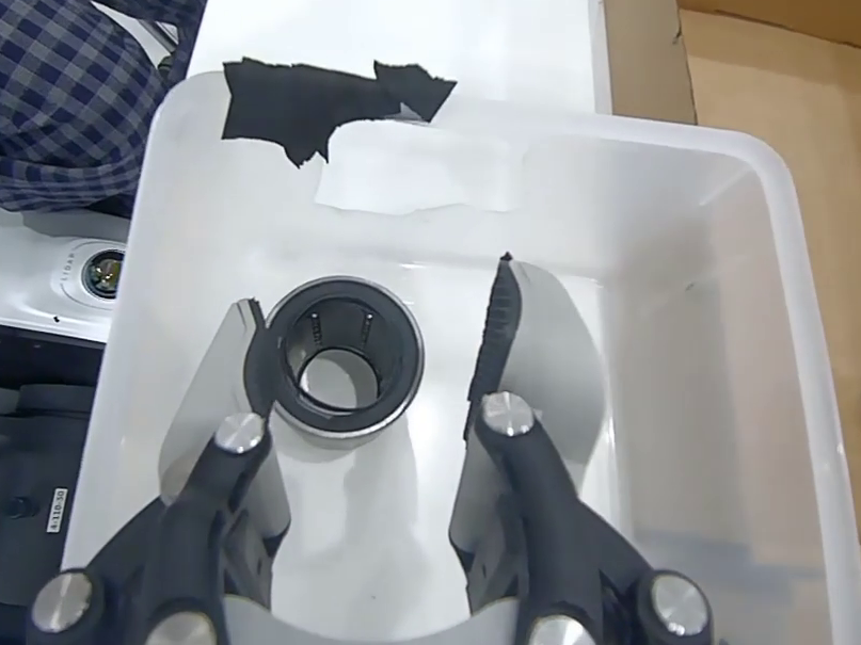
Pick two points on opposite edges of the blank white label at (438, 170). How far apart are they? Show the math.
Real span ≈ 6.7 cm
Edge pixels: (329, 163), (515, 176)
Apparent span = sqrt((515 - 329)^2 + (176 - 163)^2) = 186 px
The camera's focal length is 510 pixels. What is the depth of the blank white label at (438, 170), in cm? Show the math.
Distance from the camera = focal length * real span / apparent span = 510 * 6.7 / 186 = 18.4 cm
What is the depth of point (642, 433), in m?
0.212
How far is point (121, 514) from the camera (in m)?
0.116
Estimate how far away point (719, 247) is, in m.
0.174
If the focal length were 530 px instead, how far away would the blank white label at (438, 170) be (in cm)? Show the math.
Distance from the camera = focal length * real span / apparent span = 530 * 6.7 / 186 = 19.1 cm
